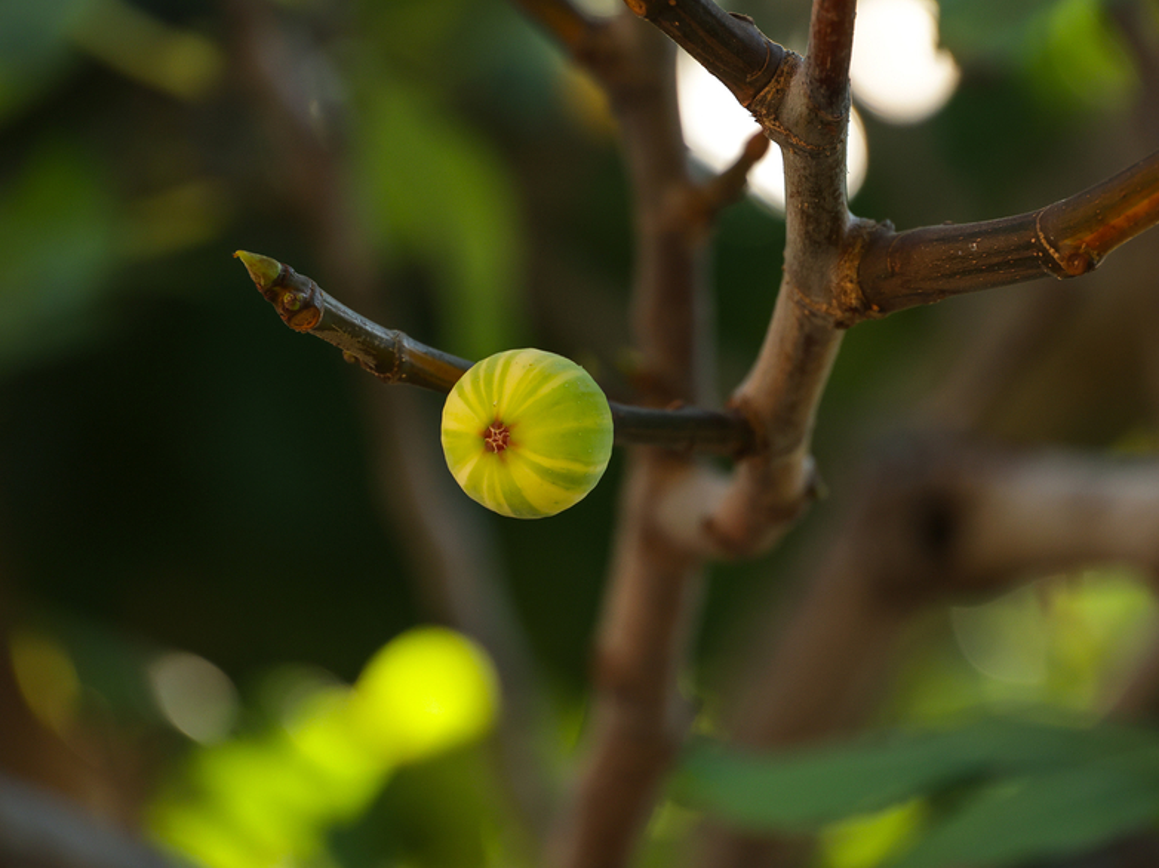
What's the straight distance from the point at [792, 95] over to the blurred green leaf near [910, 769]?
25.0 centimetres
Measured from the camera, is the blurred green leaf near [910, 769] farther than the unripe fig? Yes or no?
yes
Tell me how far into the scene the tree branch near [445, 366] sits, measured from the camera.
27.4 centimetres
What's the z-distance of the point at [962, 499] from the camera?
56.9 centimetres
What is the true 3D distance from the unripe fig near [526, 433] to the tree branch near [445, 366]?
1.8 centimetres
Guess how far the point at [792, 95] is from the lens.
25.9 centimetres
